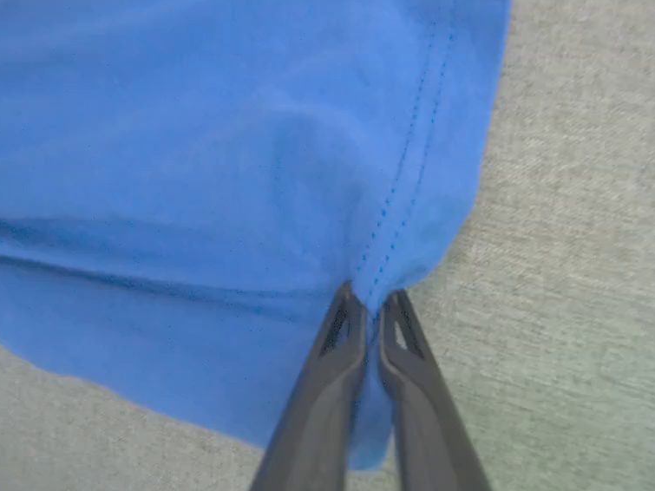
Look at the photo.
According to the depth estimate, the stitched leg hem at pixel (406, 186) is 10.3 cm from the camera.
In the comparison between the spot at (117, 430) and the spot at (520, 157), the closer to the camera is the spot at (520, 157).
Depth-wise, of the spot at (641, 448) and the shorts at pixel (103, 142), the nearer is the spot at (641, 448).
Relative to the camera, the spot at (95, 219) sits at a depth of 14.0 cm.
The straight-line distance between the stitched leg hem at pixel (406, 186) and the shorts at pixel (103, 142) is 9.9 cm.
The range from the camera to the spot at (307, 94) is 11.4 cm.
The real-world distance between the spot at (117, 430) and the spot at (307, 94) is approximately 12.7 cm.
